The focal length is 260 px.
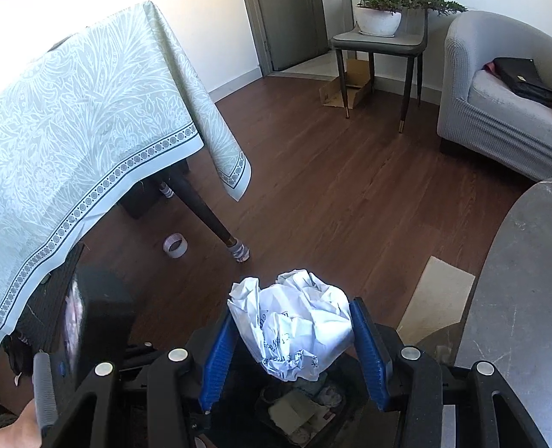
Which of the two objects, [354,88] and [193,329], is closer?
[193,329]

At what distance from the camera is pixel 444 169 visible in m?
0.888

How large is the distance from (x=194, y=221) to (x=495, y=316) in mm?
973

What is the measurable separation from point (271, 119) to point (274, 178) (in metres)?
0.541

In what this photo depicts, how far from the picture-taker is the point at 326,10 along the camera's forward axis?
1946 millimetres

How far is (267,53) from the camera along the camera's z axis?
1.874 metres

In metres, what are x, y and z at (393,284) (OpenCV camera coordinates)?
(0.317, 0.162, 0.648)

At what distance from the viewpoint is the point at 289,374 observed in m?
0.089

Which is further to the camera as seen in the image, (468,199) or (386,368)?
(468,199)

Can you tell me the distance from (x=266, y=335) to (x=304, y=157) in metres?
1.055

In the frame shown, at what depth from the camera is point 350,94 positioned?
4.177ft

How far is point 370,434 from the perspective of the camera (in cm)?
33.6

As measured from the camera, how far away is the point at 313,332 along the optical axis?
3.57 inches

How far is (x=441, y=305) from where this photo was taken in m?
0.566

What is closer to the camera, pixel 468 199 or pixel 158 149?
pixel 158 149

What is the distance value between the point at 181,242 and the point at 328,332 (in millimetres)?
855

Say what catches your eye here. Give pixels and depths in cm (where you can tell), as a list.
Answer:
- grey door [290, 6]
- chair [385, 40]: 85.8 cm
- patterned tablecloth [63, 118]
- potted plant [385, 10]
- grey armchair [522, 96]
- crumpled paper wad [295, 323]: 9.3 cm

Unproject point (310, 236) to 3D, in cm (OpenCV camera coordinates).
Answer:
(10.8, 3.8, 81.2)
